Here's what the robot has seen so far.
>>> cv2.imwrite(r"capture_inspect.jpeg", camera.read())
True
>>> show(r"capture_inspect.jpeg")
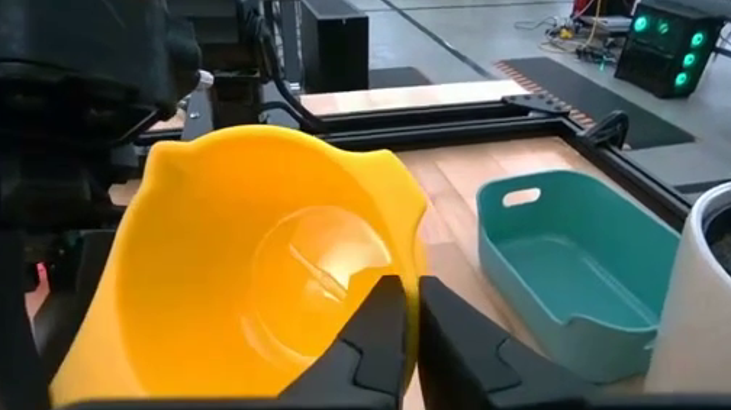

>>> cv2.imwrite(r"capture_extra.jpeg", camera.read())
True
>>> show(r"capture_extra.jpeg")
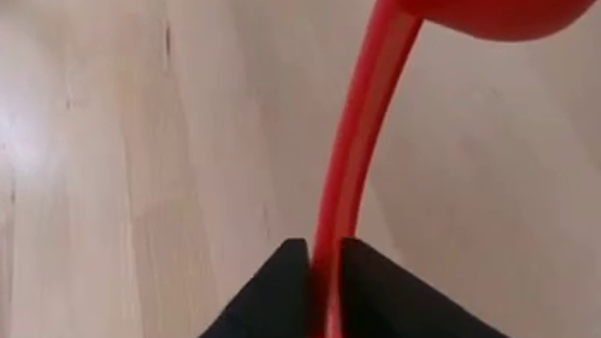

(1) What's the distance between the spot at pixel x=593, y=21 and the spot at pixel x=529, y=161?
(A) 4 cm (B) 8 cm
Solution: B
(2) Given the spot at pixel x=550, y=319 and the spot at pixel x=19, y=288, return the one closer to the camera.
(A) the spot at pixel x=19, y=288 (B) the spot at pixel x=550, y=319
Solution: B
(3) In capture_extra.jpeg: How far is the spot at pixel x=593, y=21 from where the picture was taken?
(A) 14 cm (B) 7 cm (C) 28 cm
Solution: C
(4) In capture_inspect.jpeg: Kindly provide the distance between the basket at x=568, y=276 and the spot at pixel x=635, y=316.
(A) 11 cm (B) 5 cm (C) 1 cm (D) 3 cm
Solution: B
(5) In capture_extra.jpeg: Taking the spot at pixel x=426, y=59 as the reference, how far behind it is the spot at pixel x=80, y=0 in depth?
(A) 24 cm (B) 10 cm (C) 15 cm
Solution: C
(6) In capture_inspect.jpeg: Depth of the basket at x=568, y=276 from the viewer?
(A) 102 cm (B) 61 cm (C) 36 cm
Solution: C
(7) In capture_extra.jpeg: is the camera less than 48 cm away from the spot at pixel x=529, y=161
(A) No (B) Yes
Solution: B
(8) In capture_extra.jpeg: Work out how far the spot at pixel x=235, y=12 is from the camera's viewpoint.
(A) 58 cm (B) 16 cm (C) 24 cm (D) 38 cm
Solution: D
